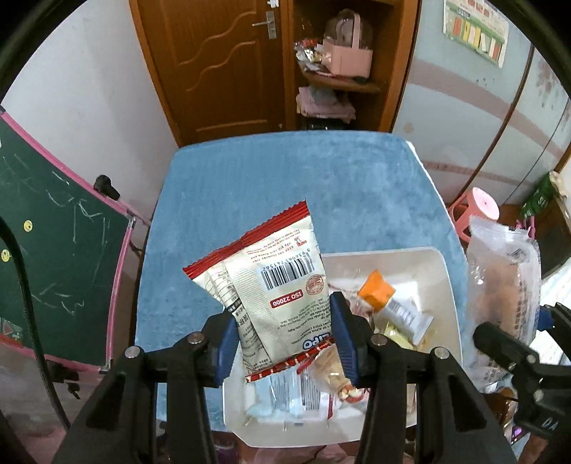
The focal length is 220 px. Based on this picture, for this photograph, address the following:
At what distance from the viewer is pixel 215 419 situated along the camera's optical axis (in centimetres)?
24.2

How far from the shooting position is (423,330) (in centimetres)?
25.2

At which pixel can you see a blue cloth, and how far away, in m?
(286, 178), 0.455 m

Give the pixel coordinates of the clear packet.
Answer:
[503, 278]

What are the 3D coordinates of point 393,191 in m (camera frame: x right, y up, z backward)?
(0.241, 0.114, -0.432)

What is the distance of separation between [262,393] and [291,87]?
1.47 meters

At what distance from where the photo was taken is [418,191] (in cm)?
43.2

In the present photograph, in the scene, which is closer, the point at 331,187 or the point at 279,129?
the point at 331,187

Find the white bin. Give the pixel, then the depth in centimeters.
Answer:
(443,273), 26.2 centimeters

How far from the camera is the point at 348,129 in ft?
3.36

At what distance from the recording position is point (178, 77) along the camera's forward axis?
96.7 cm

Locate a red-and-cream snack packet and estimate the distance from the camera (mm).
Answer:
(271,278), 100 mm

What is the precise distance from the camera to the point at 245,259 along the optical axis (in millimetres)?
99

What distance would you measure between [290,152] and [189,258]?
13.09 inches

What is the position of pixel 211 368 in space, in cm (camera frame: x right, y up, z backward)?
(-2.5, -4.3, -6.4)

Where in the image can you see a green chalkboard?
[54, 232]

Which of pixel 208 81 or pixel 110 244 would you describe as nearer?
pixel 110 244

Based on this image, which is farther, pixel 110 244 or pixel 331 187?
pixel 110 244

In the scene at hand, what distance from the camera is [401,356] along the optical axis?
6.1cm

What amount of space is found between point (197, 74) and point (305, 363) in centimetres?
150.8

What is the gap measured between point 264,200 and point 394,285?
0.29m

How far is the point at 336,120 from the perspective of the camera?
3.270 feet
